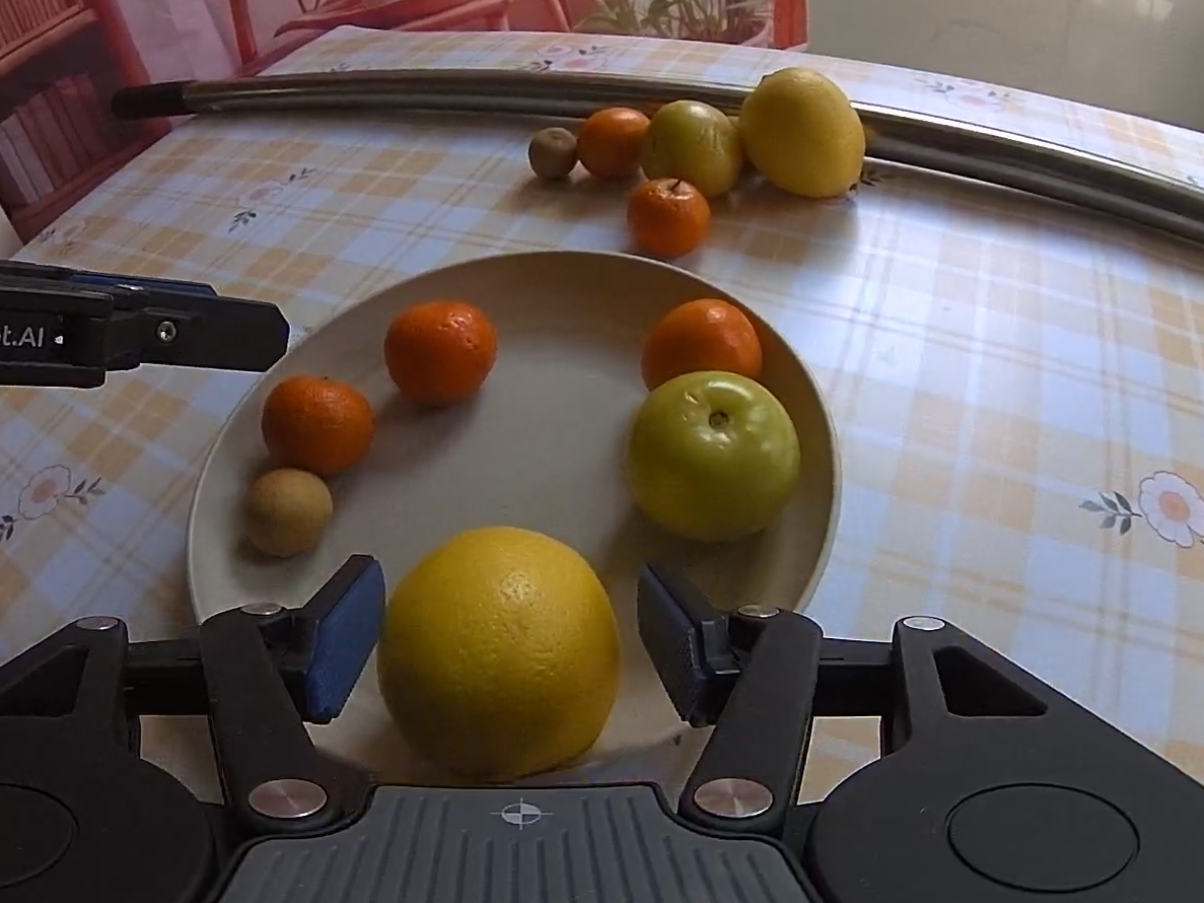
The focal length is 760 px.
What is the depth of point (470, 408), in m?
0.263
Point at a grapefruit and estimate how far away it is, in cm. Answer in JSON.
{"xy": [497, 648], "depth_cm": 11.8}
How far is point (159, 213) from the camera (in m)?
0.445
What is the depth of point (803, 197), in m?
0.316
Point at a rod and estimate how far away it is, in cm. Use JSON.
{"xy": [385, 87], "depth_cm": 46.2}
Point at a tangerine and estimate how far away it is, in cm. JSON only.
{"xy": [669, 215], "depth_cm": 29.5}
